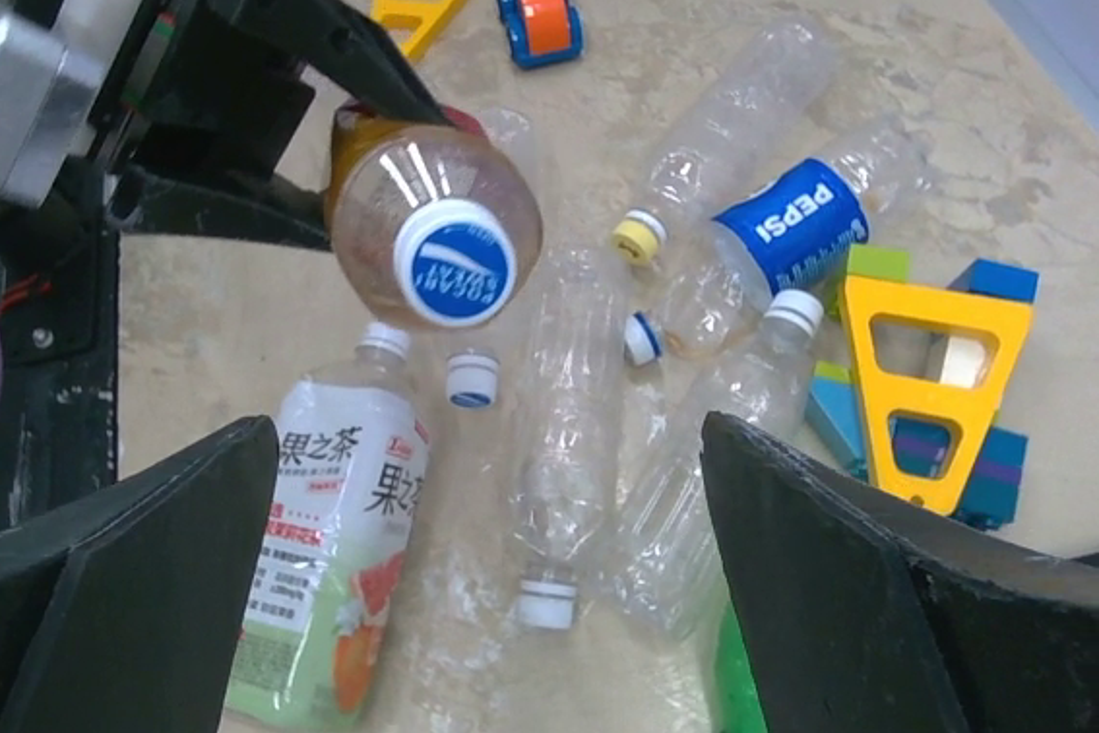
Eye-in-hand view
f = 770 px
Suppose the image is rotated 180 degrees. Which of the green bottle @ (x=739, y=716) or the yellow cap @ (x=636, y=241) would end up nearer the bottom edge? the yellow cap
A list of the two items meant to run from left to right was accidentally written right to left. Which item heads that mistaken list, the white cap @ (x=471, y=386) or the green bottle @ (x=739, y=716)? the green bottle
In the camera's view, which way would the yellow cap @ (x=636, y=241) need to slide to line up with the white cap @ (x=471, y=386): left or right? left
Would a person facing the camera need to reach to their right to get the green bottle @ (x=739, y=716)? no
